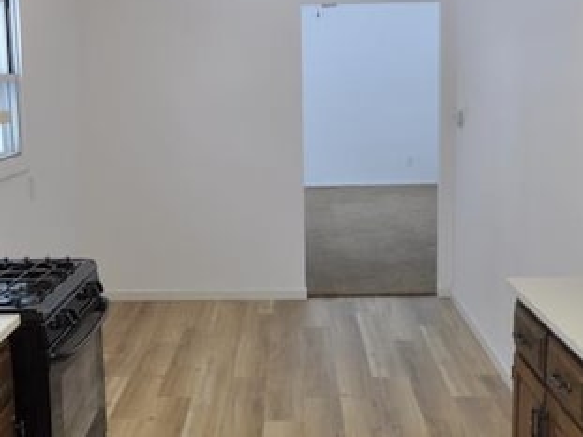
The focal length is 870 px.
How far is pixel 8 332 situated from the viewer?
98.2 inches

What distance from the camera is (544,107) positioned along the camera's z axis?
158 inches

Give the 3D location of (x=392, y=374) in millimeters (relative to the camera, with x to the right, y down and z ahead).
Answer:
(561, 866, 4883)

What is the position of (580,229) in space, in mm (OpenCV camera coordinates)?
(1146, 44, 3525)

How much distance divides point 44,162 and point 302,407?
2.24 meters

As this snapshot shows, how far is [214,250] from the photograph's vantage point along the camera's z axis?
644cm

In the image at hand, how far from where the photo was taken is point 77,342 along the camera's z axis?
2828 millimetres

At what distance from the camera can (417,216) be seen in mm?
9458

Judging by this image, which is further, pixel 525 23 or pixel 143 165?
pixel 143 165

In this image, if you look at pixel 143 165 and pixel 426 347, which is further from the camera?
pixel 143 165

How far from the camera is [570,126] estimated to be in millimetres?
3633

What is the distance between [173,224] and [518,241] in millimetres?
2805

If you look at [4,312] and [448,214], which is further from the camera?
[448,214]

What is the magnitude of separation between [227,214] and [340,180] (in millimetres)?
5311

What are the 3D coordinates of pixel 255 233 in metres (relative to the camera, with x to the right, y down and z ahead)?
(-0.27, 0.11, 6.42)

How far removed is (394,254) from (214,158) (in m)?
2.21

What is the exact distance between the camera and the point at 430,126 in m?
11.5

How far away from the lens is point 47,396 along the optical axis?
262cm

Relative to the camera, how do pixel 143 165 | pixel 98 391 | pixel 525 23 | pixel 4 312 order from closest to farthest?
pixel 4 312 → pixel 98 391 → pixel 525 23 → pixel 143 165

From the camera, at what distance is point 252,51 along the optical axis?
20.2ft

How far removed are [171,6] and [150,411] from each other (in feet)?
9.96

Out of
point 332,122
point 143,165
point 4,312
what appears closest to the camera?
point 4,312

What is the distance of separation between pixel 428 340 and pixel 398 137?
6.30 meters
